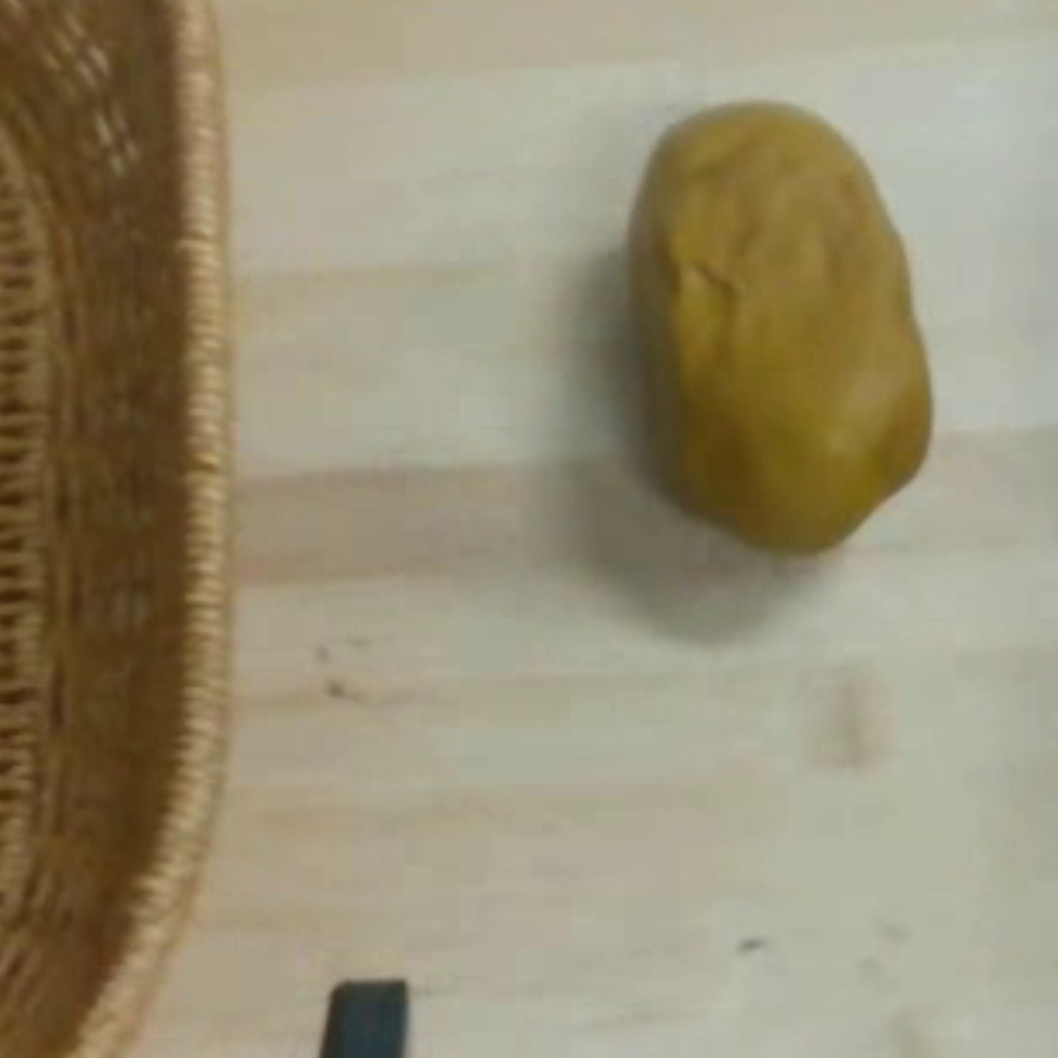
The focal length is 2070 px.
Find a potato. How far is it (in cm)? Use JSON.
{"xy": [771, 276], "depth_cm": 39.3}
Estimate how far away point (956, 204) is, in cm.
46.1
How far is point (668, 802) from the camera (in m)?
0.42
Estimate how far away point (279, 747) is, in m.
0.42
